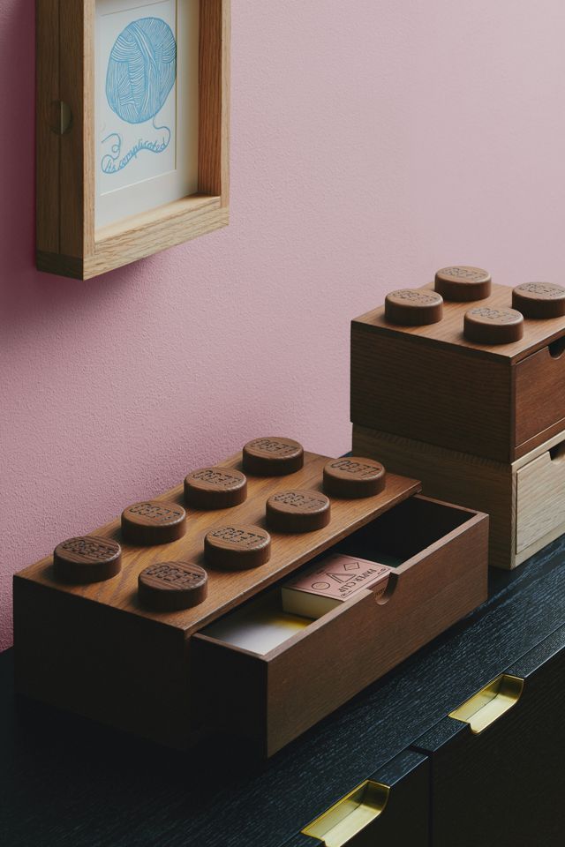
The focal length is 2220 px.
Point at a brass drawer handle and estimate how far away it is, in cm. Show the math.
Location: (490, 702)
Edge pixels: (463, 722), (523, 679)
Apparent size = sqrt((523 - 463)^2 + (722 - 679)^2) = 74 px
Physical size ≈ 5.3 cm
Distance from the camera = focal length * physical size / apparent size = 2220 * 5.3 / 74 = 159.0 cm
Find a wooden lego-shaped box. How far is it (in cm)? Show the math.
Location: (244, 605)
Edge pixels: (18, 658), (484, 545)
Apparent size = sqrt((484 - 18)^2 + (658 - 545)^2) = 480 px
Physical size ≈ 33.8 cm
Distance from the camera = focal length * physical size / apparent size = 2220 * 33.8 / 480 = 156.3 cm
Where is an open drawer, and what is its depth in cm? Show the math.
Location: (349, 639)
Edge pixels: (200, 721), (486, 528)
Apparent size = sqrt((486 - 200)^2 + (721 - 528)^2) = 345 px
Physical size ≈ 24.6 cm
Distance from the camera = focal length * physical size / apparent size = 2220 * 24.6 / 345 = 158.3 cm
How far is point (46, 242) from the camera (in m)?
1.59
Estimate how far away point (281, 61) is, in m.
1.82
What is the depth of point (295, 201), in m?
1.88
